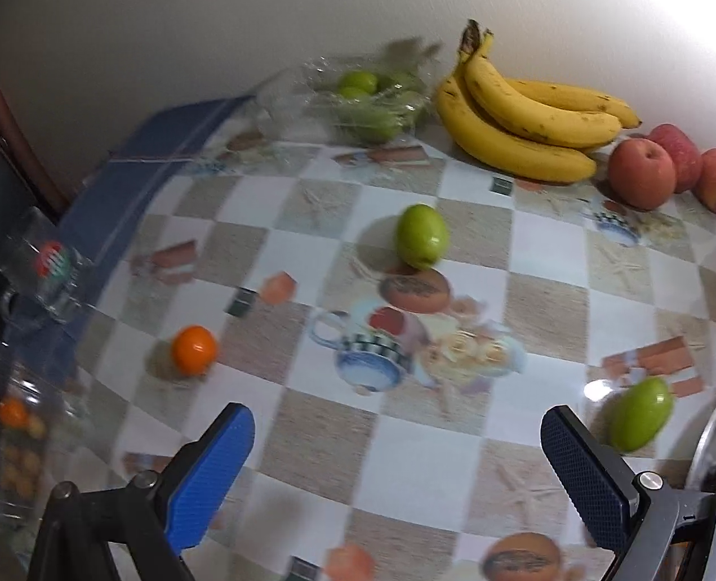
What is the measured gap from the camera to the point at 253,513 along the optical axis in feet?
0.602

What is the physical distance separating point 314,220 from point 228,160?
0.169m

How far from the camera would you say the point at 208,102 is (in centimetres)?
49.4

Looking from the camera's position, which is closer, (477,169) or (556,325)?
(556,325)

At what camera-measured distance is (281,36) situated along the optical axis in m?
0.383

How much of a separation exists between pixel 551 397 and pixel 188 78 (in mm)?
675

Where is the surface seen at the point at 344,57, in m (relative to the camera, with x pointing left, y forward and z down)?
(0.026, 0.378, -0.305)

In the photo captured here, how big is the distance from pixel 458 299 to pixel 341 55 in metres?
0.358

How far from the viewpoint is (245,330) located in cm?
25.3

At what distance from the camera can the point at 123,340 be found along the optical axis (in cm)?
27.0

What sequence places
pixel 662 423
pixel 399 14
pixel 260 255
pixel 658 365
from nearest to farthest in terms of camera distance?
pixel 662 423 < pixel 658 365 < pixel 260 255 < pixel 399 14

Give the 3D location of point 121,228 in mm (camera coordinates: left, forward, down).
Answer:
(298, 357, -79)

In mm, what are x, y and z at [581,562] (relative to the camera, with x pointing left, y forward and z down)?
(-133, 130, 170)

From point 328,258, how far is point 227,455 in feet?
0.654

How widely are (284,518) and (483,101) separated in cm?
36.8

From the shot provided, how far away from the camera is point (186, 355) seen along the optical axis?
0.216 metres

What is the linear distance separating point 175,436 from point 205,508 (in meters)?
0.182

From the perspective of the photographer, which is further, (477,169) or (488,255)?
(477,169)

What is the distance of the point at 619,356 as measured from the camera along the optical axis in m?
0.194

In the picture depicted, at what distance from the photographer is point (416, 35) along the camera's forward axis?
0.336 m

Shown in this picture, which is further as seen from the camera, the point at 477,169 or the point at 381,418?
the point at 477,169

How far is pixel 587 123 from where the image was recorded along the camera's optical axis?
0.774 ft

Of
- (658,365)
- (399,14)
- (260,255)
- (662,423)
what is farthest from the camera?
(399,14)
